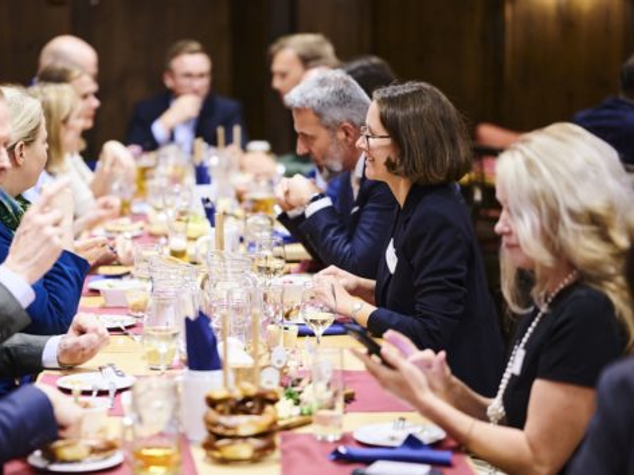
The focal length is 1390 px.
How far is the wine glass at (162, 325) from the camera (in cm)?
340.4
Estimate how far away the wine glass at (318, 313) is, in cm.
369.1
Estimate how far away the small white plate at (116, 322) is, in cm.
419.5
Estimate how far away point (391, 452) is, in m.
2.740
